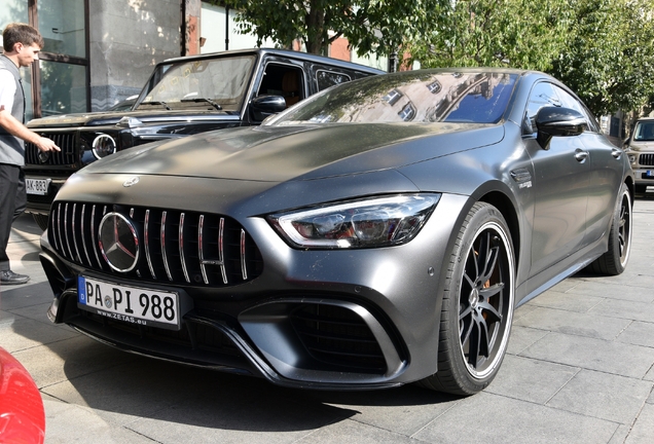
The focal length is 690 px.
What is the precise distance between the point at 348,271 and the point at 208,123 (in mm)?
3667

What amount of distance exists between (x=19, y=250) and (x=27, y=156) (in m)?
0.88

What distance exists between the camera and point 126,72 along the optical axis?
13359 mm

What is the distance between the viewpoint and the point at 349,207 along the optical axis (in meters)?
2.41

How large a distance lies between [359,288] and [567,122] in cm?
174

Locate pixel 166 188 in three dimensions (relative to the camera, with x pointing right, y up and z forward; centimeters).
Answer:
(-61, 13, 264)

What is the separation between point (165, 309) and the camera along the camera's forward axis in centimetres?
251

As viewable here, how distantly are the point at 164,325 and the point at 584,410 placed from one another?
1668mm

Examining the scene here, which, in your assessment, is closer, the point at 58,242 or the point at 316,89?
the point at 58,242

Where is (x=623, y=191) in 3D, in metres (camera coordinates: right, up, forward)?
(2.28, 0.23, 5.33)

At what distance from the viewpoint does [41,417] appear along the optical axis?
1382 millimetres

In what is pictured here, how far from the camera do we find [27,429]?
1.29 meters

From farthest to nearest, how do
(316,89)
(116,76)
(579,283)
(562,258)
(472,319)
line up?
1. (116,76)
2. (316,89)
3. (579,283)
4. (562,258)
5. (472,319)

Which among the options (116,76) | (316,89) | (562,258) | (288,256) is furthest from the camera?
(116,76)

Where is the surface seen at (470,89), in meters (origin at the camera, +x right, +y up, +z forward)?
(0.77, 0.71, 3.72)

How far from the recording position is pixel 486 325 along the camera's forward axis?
308 centimetres

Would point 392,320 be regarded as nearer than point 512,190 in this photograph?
Yes

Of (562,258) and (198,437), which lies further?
(562,258)

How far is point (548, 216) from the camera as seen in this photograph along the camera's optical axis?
3.56 m

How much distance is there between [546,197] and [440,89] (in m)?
0.82

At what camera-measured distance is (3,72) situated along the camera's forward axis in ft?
16.0

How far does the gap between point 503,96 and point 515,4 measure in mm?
13305

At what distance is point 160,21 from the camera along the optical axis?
13984 millimetres
